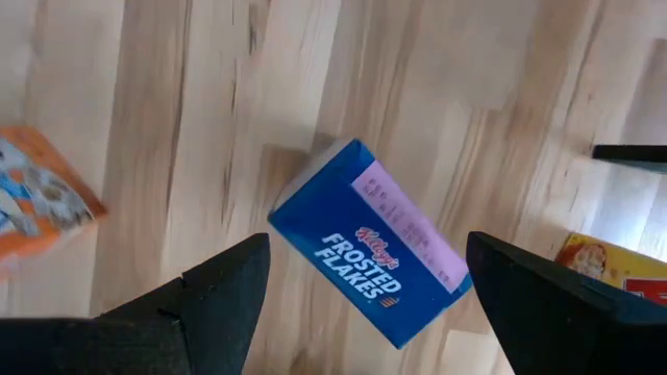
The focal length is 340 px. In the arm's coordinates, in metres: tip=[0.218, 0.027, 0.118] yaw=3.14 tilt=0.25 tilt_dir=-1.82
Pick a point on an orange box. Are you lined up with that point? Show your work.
Orange box: pixel (49, 204)
Going straight down, the gripper lands at: (370, 240)
Error right in the image ≈ -0.171 m
Error up in the image ≈ 0.000 m
Image right, in the arm's axes = (cos(yaw), sin(yaw)) = (cos(3.14), sin(3.14)) = (-1.000, 0.002)
Image up, in the arm's axes = (-sin(yaw), cos(yaw)) = (-0.002, -1.000)
Move = error right × image right + error up × image up = -0.171 × (-1.000, 0.002) + 0.000 × (-0.002, -1.000) = (0.171, 0.000) m
Goal = tip + move = (0.218, 0.027) + (0.171, 0.000) = (0.389, 0.027) m
Length of the move = √(0.171² + 0.000²) = 0.171 m
Lined up (within 0.02 m)? 0.171 ≥ 0.02, so no
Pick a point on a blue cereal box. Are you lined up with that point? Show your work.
Blue cereal box: pixel (346, 217)
Going straight down, the gripper lands at: (370, 240)
Error right in the image ≈ -0.008 m
Error up in the image ≈ 0.008 m
Image right, in the arm's axes = (cos(yaw), sin(yaw)) = (cos(3.14), sin(3.14)) = (-1.000, 0.002)
Image up, in the arm's axes = (-sin(yaw), cos(yaw)) = (-0.002, -1.000)
Move = error right × image right + error up × image up = -0.008 × (-1.000, 0.002) + 0.008 × (-0.002, -1.000) = (0.008, -0.008) m
Goal = tip + move = (0.218, 0.027) + (0.008, -0.008) = (0.226, 0.019) m
Length of the move = √(0.008² + (-0.008)²) = 0.011 m
Lined up (within 0.02 m)? 0.011 < 0.02, so yes
